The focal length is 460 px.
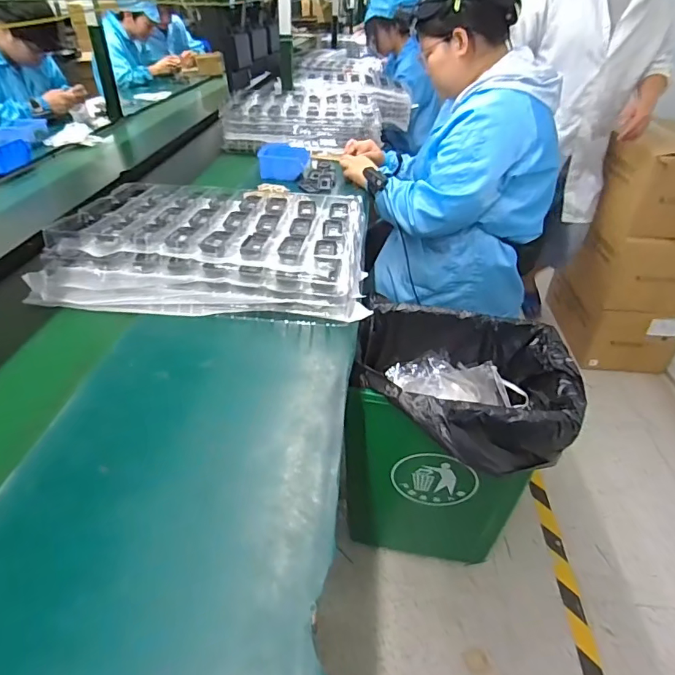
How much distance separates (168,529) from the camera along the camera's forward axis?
1.463 ft

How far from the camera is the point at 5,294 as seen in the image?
2.697 feet

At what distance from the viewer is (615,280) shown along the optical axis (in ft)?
5.406

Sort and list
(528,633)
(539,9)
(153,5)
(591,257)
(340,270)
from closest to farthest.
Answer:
(340,270) < (528,633) < (539,9) < (591,257) < (153,5)

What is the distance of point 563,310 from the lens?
1.979 meters

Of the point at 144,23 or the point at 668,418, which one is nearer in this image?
the point at 668,418

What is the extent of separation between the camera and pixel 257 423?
564mm

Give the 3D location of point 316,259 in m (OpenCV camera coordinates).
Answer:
(-0.034, -0.125, 0.740)

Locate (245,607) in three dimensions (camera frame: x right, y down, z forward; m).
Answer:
(-0.079, 0.232, 0.395)

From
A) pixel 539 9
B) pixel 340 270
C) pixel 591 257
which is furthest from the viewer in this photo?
pixel 591 257

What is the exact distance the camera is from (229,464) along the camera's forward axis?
0.513 metres

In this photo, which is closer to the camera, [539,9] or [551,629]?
[551,629]

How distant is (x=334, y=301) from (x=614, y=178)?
1.371 m

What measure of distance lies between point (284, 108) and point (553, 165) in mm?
806

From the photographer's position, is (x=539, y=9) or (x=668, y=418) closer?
(x=539, y=9)

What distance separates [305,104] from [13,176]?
2.784 ft

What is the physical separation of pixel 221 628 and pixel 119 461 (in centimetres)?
21.6

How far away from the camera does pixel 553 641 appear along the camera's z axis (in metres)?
0.968

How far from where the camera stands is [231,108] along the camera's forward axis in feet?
4.632

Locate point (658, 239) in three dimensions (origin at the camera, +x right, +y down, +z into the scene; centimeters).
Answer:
(101.8, -31.2, 145.8)

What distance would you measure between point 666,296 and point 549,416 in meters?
1.166

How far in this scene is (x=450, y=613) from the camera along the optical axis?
1.005 metres

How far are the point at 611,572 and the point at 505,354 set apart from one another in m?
0.599
